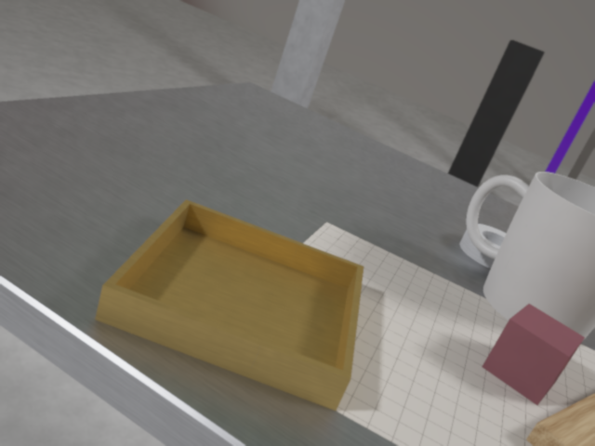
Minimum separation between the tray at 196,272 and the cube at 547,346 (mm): 93 mm
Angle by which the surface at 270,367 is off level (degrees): 90 degrees
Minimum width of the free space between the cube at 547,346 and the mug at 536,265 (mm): 43 mm
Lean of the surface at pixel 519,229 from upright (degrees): 2 degrees
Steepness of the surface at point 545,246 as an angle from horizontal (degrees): 88 degrees
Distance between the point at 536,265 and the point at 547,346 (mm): 94 mm
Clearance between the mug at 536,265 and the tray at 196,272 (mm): 128 mm
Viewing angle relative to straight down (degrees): 66 degrees
